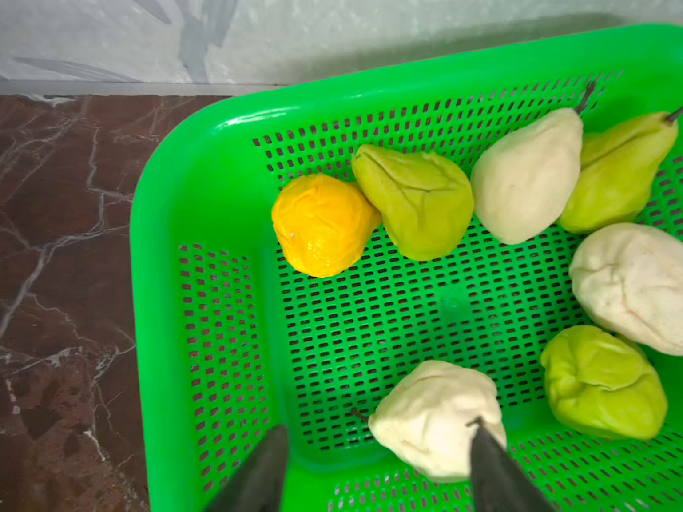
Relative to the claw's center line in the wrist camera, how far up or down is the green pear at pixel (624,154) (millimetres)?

up 63

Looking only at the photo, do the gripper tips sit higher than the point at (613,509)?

yes

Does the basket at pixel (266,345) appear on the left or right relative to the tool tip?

left

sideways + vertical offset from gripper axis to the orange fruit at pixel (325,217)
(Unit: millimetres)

left 34, up 30

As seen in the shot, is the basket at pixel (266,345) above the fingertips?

yes

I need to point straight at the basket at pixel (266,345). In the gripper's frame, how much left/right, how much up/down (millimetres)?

left 87, down 65

